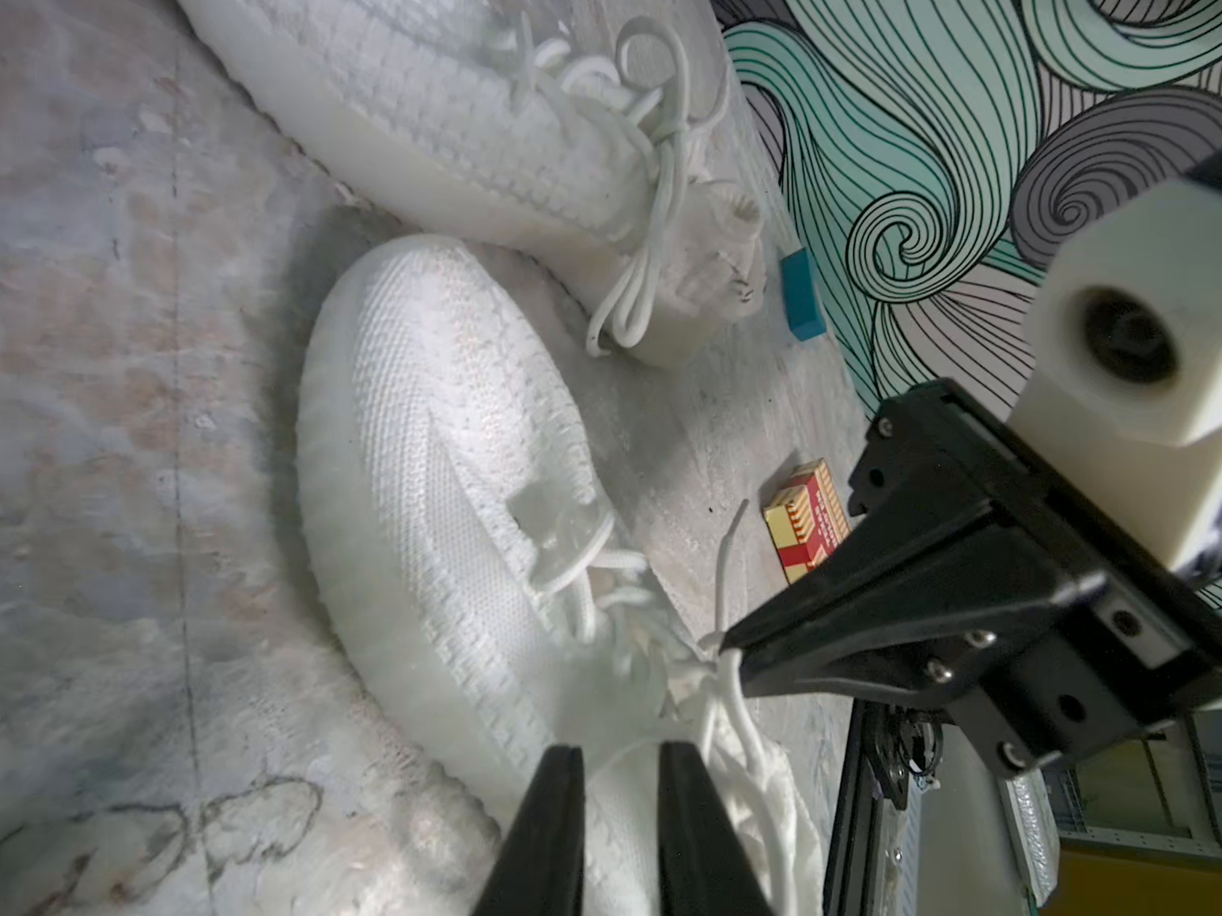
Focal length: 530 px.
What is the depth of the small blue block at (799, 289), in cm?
48.7
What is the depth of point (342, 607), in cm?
13.0
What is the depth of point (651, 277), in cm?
18.1
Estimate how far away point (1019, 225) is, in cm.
55.2
